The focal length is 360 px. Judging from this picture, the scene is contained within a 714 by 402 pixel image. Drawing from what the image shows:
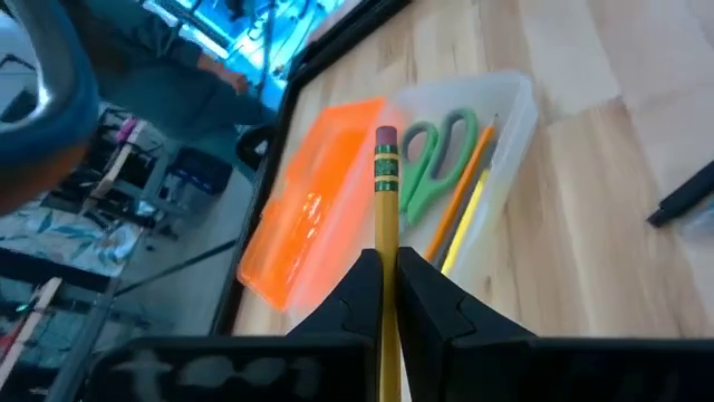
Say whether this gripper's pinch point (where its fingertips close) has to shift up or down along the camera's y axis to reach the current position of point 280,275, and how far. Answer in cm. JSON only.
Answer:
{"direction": "down", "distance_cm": 5.1}

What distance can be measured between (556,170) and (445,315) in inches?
7.56

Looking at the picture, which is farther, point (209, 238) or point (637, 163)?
point (209, 238)

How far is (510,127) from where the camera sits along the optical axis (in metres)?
0.22

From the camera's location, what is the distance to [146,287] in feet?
11.73

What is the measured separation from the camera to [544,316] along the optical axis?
189 mm

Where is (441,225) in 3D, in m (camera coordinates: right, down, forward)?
(0.056, 0.013, 0.246)

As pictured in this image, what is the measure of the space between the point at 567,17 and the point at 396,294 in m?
0.28

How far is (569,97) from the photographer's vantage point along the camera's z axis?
0.24 metres

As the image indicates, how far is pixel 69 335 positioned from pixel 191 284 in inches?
32.31

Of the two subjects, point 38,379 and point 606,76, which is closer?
point 606,76

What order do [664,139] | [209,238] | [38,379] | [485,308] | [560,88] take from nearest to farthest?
[485,308] → [664,139] → [560,88] → [38,379] → [209,238]

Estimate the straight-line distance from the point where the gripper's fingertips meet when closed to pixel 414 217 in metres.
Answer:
0.17

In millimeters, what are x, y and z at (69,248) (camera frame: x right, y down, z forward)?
(-2596, 387, 3204)

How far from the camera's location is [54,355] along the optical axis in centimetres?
236.5

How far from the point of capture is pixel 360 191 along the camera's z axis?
31.8 cm

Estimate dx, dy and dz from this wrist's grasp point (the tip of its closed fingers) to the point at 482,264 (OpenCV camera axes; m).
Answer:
(0.068, 0.018, 0.119)

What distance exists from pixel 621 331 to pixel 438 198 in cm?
13.7

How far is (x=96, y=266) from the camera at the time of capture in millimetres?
3301

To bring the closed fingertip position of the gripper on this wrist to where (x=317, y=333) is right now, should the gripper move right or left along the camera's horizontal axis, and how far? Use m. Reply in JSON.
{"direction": "left", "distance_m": 0.017}

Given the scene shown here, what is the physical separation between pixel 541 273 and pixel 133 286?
4.08 metres

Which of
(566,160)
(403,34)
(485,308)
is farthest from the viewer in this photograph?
(403,34)

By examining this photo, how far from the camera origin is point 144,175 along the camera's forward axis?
10.286ft

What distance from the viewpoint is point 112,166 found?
9.814 ft

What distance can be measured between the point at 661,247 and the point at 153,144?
3669mm

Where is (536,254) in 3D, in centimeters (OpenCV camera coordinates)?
(10.2, 2.8, 20.7)

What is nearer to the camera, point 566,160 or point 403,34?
point 566,160
